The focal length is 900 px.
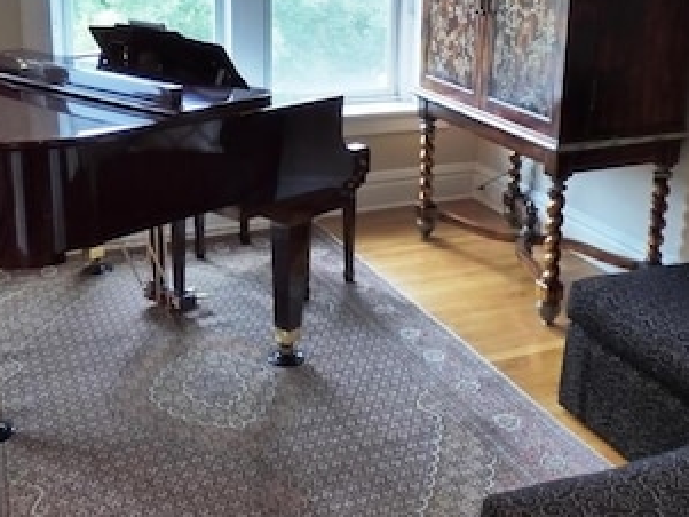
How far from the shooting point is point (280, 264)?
3.04 meters

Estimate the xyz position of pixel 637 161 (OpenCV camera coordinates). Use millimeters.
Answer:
(1116, -374, 3398)

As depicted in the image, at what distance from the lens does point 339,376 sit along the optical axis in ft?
10.1

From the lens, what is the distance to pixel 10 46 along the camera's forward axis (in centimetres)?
375

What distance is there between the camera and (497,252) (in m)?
4.23

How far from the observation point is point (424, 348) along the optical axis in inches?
130

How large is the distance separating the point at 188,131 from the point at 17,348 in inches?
49.2

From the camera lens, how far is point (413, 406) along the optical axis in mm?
2927

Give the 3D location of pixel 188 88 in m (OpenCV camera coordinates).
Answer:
(-0.48, -0.52, 2.71)

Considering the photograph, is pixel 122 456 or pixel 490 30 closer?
pixel 122 456

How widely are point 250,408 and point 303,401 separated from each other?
0.55ft

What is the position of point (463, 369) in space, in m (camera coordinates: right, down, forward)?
(0.41, 0.37, 3.16)

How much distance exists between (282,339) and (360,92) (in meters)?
1.88

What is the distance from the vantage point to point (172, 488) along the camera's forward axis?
2513 mm

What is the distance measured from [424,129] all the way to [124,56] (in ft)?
5.76

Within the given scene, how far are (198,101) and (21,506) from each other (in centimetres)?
117

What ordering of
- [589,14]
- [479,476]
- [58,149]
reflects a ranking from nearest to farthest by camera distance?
1. [58,149]
2. [479,476]
3. [589,14]

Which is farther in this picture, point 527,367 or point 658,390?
point 527,367

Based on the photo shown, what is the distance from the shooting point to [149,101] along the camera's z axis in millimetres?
2448

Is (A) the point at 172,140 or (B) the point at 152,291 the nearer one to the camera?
(A) the point at 172,140

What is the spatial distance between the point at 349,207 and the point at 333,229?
0.89 m

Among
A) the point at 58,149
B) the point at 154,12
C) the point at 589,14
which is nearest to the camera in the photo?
the point at 58,149

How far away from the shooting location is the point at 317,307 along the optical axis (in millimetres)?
3583
